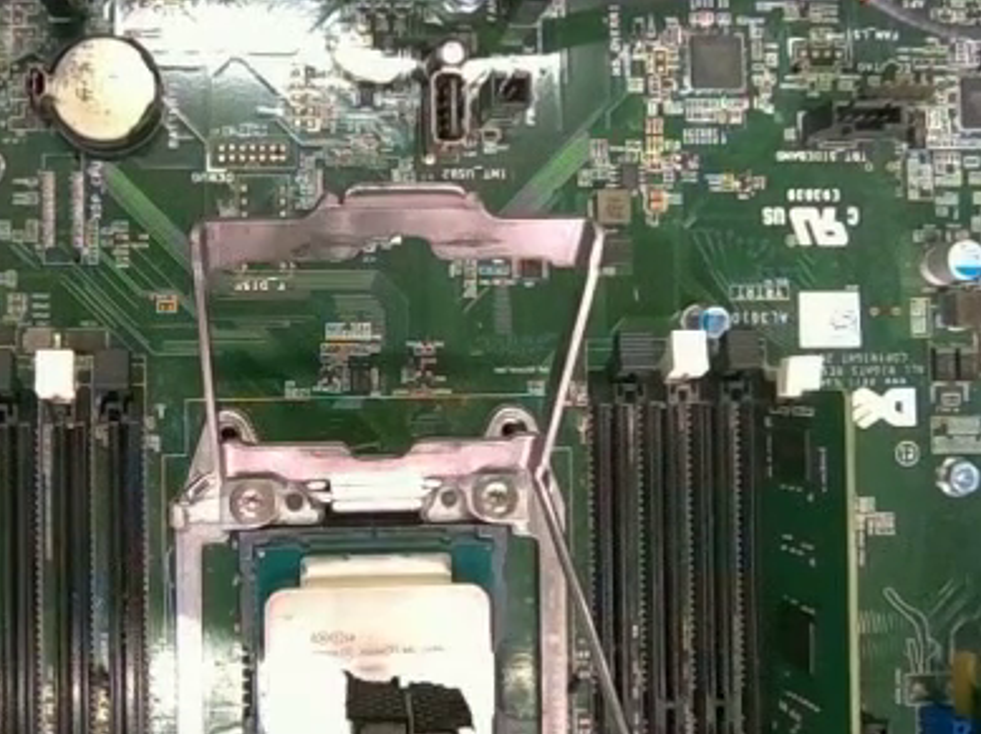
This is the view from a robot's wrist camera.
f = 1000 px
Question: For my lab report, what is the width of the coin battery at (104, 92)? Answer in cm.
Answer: 2.5 cm

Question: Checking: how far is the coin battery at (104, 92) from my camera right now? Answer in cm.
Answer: 19.0 cm

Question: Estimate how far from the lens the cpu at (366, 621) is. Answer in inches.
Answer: 7.4 in

